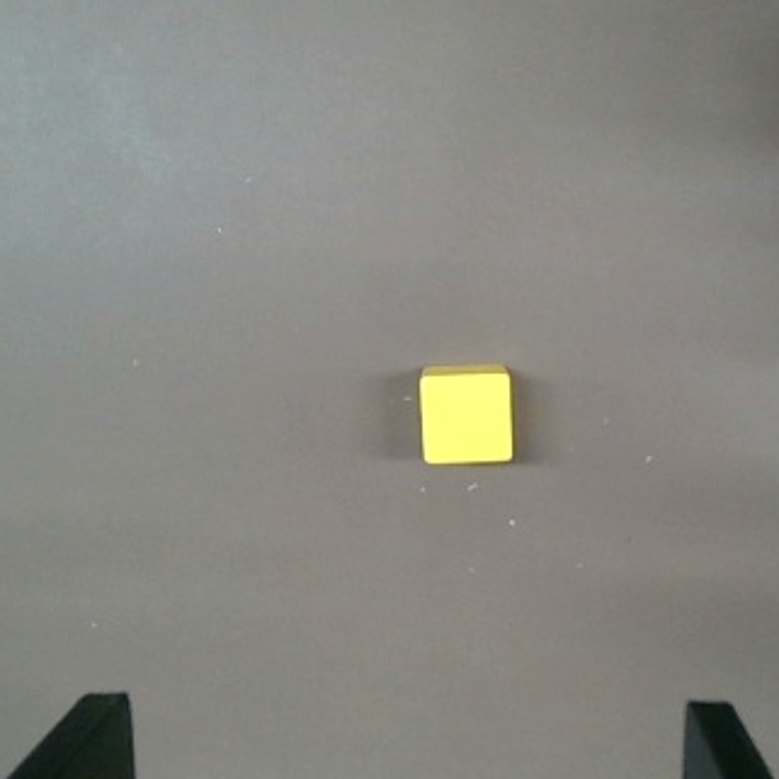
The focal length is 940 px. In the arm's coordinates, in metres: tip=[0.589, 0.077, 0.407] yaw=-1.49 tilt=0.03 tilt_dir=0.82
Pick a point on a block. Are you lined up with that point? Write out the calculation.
Block: at (467, 416)
Going straight down, the gripper lands at: (465, 426)
Gap right in the picture ≈ 0.000 m
Gap up in the picture ≈ 0.006 m
Picture right, in the arm's axes = (cos(yaw), sin(yaw)) = (cos(-1.49), sin(-1.49)) = (0.081, -0.997)
Picture up, in the arm's axes = (-sin(yaw), cos(yaw)) = (0.997, 0.081)
Move = gap right × picture right + gap up × picture up = 0.000 × (0.081, -0.997) + 0.006 × (0.997, 0.081) = (0.006, 0.000) m
New position = tip + move = (0.589, 0.077) + (0.006, 0.000) = (0.595, 0.077) m
Distance to move = √(0.006² + 0.000²) = 0.006 m
Lined up (within 0.02 m)? 0.006 < 0.02, so yes
